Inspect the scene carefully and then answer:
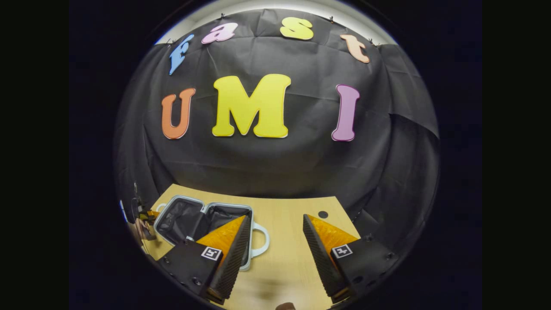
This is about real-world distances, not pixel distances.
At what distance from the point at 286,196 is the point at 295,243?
0.35 metres

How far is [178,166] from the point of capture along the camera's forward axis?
72.8cm

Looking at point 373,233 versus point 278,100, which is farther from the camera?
point 373,233

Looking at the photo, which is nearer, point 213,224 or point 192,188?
point 213,224

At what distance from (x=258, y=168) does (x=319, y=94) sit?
1.658ft

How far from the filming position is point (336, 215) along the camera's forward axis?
0.60 metres

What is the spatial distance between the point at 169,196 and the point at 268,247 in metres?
0.66

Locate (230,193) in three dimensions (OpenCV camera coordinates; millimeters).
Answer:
(-273, 241, 747)

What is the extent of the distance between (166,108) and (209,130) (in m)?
0.43

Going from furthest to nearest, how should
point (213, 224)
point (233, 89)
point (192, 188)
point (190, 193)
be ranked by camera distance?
point (192, 188), point (190, 193), point (233, 89), point (213, 224)

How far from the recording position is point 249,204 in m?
0.67

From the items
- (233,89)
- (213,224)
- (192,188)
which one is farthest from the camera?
(192,188)

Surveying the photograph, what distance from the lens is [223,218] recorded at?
20.98 inches

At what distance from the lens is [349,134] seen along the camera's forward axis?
0.60m

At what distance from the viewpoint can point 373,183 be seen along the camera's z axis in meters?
0.79

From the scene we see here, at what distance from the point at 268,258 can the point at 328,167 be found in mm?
576

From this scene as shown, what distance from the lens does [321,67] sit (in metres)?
0.51

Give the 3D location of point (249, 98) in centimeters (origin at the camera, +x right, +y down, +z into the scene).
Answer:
(-12.7, -30.7, 56.4)

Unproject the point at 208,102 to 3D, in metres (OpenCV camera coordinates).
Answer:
(-0.355, -0.325, 0.591)

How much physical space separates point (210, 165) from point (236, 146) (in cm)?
21.6

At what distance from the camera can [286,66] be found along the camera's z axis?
0.51 m

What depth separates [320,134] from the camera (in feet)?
1.95
